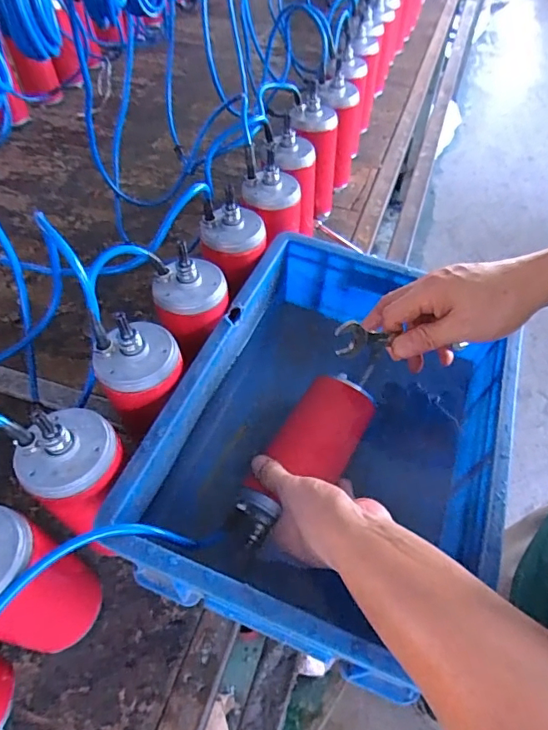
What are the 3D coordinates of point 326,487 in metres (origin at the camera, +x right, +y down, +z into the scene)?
(0.043, 0.099, 0.384)

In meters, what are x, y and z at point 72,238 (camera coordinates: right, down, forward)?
(-0.334, -0.212, 0.806)

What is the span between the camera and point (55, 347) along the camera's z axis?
658 millimetres

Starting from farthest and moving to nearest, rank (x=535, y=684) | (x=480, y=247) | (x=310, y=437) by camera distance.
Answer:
(x=480, y=247), (x=310, y=437), (x=535, y=684)

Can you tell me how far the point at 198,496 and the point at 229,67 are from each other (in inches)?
46.44

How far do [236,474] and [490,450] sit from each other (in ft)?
0.825

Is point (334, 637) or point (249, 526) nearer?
point (334, 637)

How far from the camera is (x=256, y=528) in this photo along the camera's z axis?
0.440m

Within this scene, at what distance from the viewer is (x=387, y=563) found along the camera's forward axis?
314mm

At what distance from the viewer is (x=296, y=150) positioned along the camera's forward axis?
2.118ft

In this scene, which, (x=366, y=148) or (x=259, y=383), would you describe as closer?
(x=259, y=383)

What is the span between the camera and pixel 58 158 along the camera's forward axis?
945 millimetres

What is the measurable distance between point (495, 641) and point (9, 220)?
2.920 ft

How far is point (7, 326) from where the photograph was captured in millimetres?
685

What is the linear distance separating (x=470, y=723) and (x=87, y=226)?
830 mm

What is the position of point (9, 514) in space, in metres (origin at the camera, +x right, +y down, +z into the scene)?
(-0.189, 0.107, 0.351)

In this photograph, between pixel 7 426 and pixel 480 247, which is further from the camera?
pixel 480 247

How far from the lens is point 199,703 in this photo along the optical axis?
419 mm

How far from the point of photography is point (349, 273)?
574 mm

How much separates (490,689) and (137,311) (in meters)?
0.606

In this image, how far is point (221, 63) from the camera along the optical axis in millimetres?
1230

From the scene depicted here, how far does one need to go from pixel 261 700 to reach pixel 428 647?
23.2cm

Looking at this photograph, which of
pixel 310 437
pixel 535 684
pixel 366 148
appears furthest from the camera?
pixel 366 148
